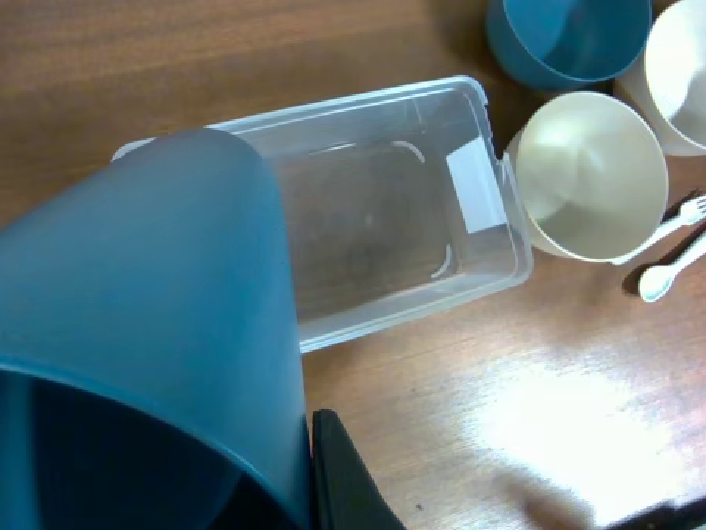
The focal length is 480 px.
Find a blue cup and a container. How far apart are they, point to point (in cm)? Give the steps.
Blue cup: pixel (565, 43), depth ≈ 53.0 cm
Container: pixel (412, 243), depth ≈ 49.0 cm
Gap in the image plane ≈ 29.0 cm
Depth gap = 53.0 - 49.0 = 4.0 cm
Distance = √(gap in the image plane² + depth gap²) = √(29.0² + 4.0²) = 29.3 cm
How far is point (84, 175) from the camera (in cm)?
44.1
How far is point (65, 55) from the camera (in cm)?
44.8
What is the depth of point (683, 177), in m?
0.555
